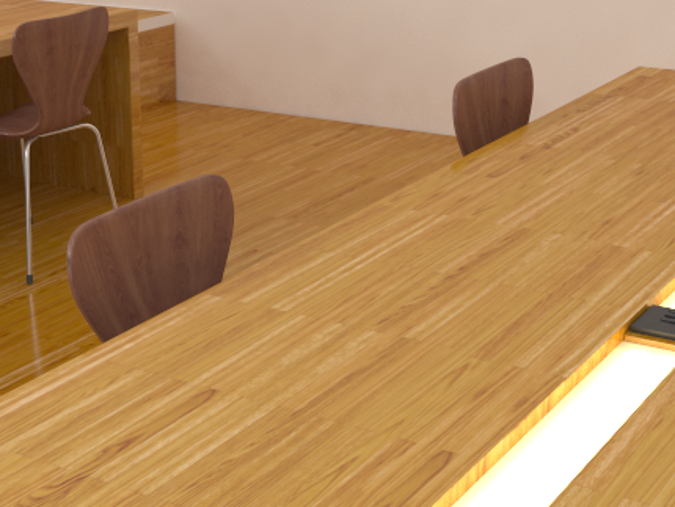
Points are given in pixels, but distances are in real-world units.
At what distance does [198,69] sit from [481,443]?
176 inches

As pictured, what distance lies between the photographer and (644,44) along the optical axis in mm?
4824

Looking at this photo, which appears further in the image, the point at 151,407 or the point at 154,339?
the point at 154,339

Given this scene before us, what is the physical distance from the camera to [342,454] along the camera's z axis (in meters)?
1.43

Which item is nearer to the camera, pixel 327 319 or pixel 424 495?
pixel 424 495

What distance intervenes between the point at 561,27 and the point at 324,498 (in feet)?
12.6

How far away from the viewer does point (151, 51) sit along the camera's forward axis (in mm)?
5643

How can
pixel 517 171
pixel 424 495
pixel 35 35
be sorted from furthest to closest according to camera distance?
pixel 35 35 > pixel 517 171 > pixel 424 495

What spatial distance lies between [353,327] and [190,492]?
0.47 metres

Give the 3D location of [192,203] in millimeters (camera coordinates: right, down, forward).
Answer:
(-218, -75, 2077)

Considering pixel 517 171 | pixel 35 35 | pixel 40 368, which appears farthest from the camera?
pixel 35 35

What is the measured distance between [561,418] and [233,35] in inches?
167

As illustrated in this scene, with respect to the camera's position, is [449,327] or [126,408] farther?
[449,327]

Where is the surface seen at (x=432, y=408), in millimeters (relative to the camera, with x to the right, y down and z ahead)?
(102, 170, 1542)

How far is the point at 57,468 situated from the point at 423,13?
400cm

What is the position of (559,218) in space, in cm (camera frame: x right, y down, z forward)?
(34, -5, 221)

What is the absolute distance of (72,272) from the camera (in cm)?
183

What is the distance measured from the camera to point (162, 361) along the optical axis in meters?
1.65

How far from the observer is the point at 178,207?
205cm

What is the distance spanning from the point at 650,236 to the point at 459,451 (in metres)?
0.80

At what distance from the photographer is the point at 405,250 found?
2.06 m

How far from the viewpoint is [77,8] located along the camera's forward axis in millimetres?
4309

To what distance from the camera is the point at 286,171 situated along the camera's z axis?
15.6ft
